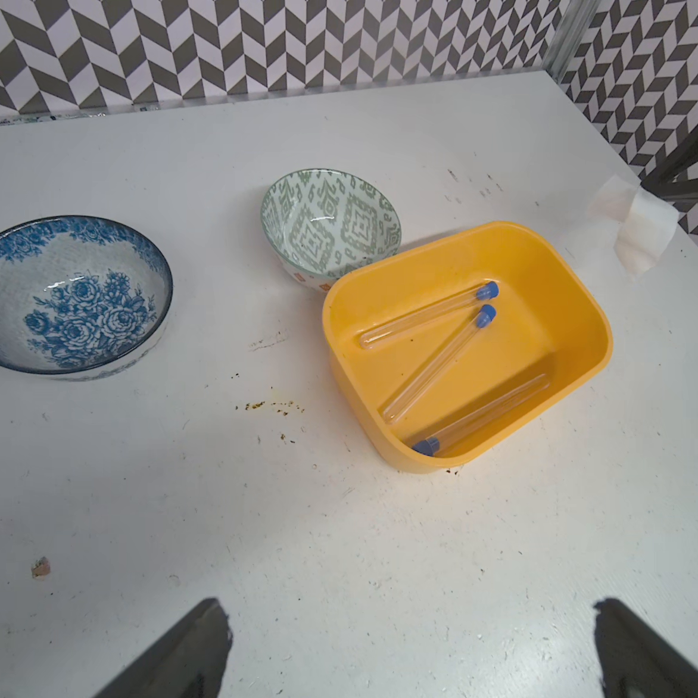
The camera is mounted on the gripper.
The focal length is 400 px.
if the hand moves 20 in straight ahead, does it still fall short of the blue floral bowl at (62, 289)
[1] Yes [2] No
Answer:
2
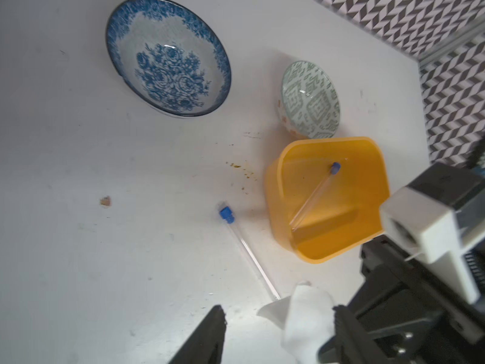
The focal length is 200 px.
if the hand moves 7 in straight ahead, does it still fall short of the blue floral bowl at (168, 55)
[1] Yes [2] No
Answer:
1
